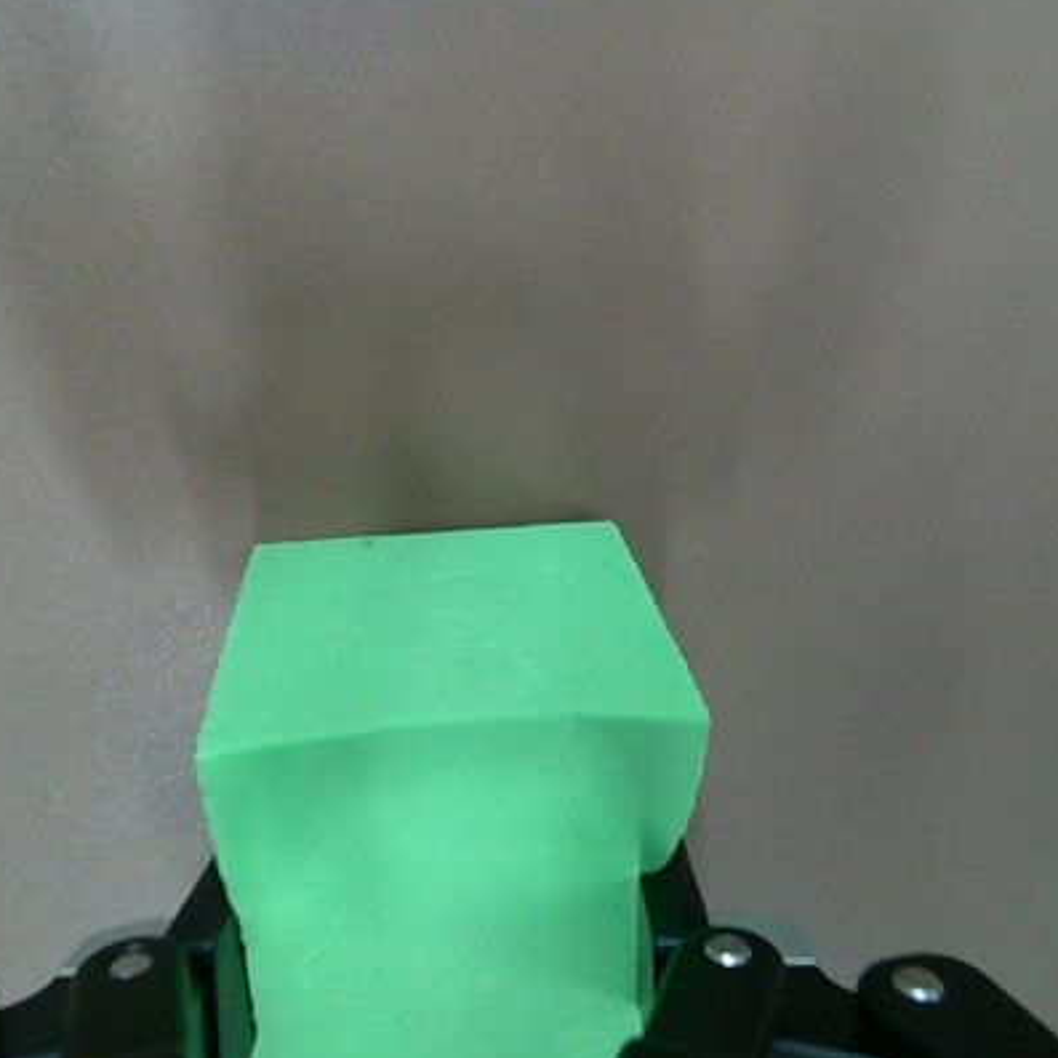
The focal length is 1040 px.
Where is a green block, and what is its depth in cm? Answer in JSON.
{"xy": [454, 736], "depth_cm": 11.9}
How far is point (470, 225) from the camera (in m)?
0.16
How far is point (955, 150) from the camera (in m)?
0.16
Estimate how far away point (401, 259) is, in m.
0.16
